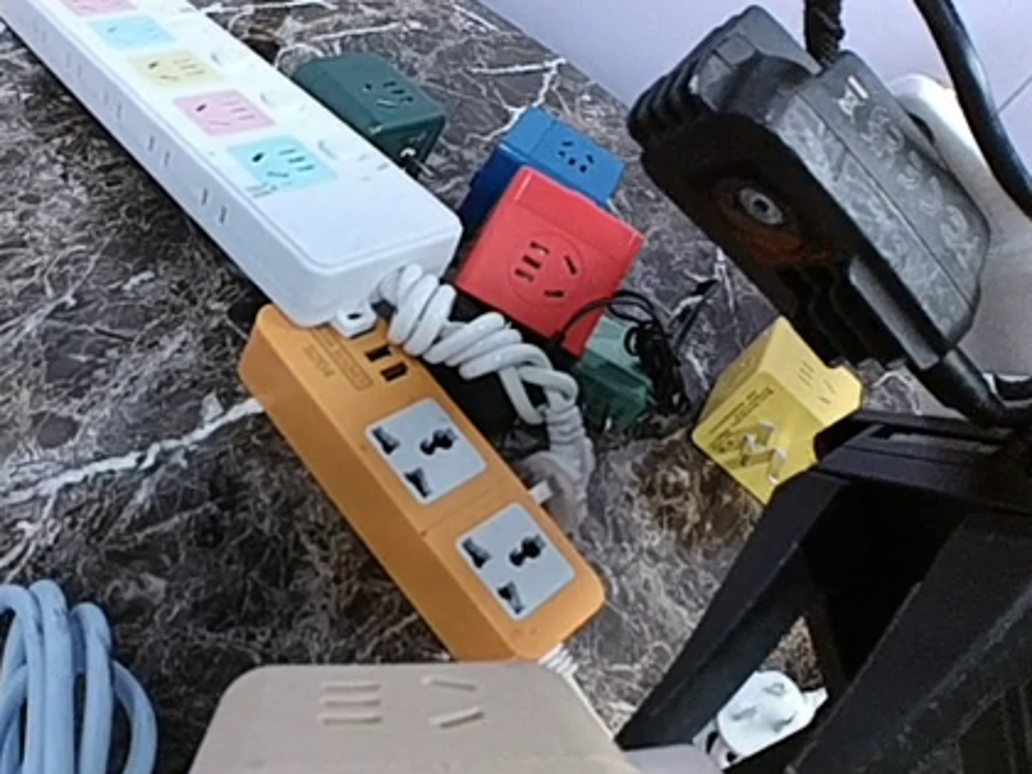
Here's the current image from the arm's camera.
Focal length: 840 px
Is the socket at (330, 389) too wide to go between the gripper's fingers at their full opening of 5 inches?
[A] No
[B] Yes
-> A
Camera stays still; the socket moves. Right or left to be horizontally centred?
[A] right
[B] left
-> A
